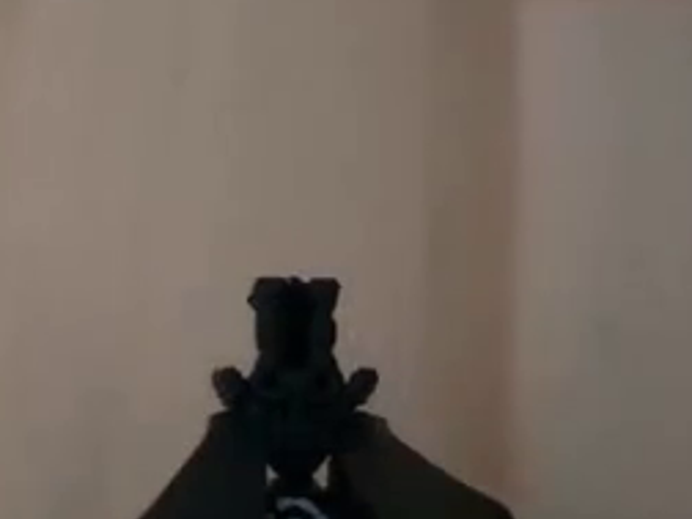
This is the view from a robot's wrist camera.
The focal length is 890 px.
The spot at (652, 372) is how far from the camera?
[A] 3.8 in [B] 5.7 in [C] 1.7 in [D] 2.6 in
[B]
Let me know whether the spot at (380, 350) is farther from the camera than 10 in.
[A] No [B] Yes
[A]
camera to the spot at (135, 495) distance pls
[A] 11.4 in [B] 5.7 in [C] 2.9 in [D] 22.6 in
[B]
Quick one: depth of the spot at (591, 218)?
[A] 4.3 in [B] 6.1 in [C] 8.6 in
[B]
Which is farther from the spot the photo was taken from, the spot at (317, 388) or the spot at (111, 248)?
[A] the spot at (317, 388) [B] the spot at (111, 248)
[B]
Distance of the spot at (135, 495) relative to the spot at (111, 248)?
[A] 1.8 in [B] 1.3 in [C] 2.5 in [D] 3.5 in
[A]
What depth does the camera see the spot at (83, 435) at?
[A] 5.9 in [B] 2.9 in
[A]
